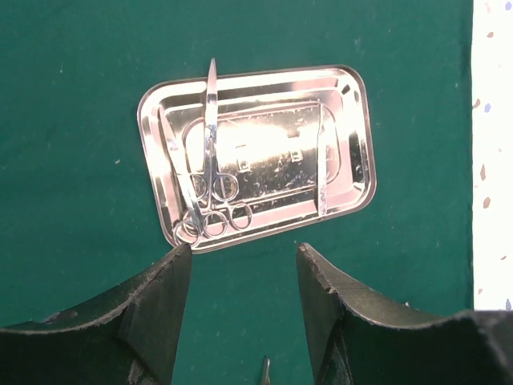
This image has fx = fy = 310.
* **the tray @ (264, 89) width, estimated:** 0.17 m
